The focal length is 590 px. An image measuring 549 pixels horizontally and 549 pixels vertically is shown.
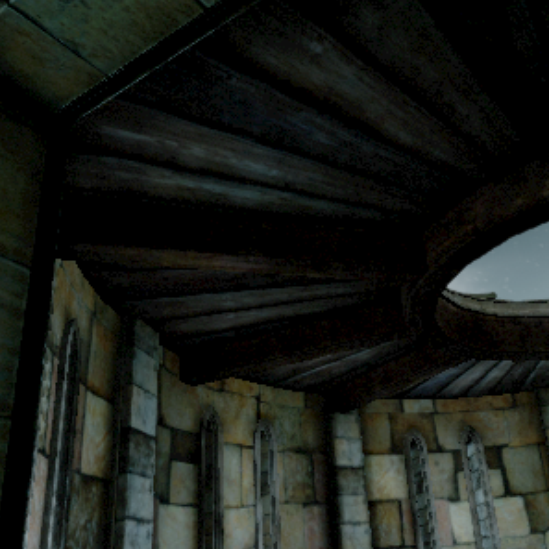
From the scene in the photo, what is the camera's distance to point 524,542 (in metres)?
7.70

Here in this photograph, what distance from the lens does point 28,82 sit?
239cm

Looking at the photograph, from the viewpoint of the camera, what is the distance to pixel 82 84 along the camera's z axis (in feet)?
7.86

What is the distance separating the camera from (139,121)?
3.36 meters

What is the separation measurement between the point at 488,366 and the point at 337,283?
3430mm

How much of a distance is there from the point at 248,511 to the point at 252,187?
4285mm

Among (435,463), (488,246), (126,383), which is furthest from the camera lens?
(435,463)

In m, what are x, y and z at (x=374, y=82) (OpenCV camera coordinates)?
(0.54, -0.98, 3.10)

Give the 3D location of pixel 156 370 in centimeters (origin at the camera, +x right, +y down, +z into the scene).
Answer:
(-106, 93, 576)

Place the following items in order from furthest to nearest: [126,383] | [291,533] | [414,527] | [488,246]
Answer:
[414,527] → [291,533] → [126,383] → [488,246]

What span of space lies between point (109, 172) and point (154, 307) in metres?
1.90

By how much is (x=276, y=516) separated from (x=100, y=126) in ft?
16.8

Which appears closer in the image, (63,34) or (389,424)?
(63,34)

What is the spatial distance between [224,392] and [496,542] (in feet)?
14.6

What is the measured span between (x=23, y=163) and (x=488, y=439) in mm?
7909

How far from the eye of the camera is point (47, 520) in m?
3.70

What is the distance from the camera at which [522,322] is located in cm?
626

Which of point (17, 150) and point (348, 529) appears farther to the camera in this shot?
point (348, 529)

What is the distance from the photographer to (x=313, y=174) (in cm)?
377

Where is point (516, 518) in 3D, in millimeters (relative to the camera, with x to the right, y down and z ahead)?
(3507, 3540, 7859)

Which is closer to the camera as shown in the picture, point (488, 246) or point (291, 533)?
point (488, 246)

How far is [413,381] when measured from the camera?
6.85m

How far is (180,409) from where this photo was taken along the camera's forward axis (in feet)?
20.6
